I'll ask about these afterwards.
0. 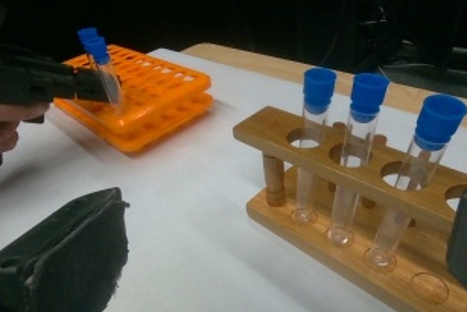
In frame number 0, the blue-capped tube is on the right.
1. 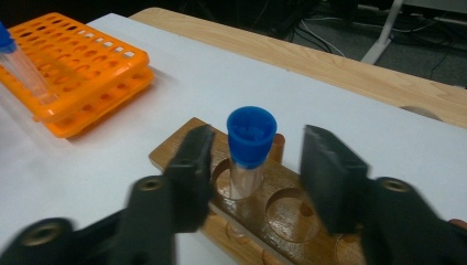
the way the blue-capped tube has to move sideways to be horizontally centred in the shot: right.
